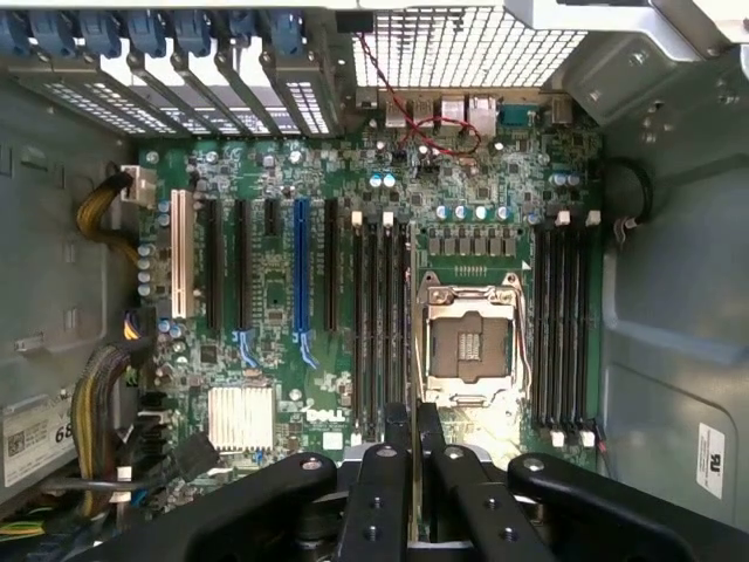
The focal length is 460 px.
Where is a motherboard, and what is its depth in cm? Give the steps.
Location: (325, 281)
Edges: (157, 323), (598, 292)
Size in the image = √((598 - 157)² + (323 - 292)²) = 442 px
Real size ≈ 30.5 cm
Distance = focal length × real size / size in the image = 460 × 30.5 / 442 = 31.7 cm
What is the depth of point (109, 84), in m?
0.226
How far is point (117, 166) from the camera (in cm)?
30.9
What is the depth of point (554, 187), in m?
0.317
